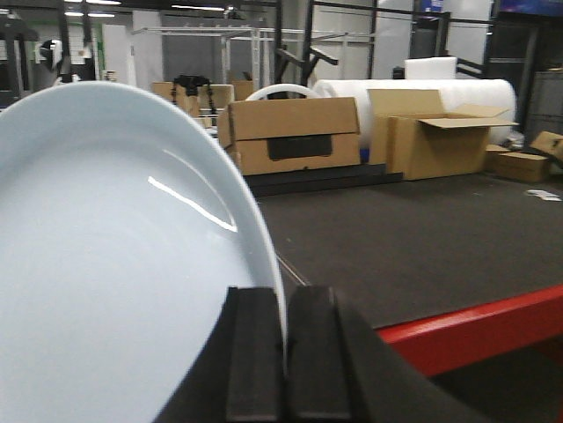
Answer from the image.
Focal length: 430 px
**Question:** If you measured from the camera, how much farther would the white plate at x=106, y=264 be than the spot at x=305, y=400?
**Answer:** approximately 0.092 m

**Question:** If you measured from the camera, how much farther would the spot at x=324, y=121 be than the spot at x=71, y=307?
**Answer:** approximately 1.201 m

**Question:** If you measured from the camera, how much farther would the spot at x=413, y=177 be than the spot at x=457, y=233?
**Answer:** approximately 0.548 m

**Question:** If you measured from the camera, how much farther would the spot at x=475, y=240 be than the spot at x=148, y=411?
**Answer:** approximately 0.980 m

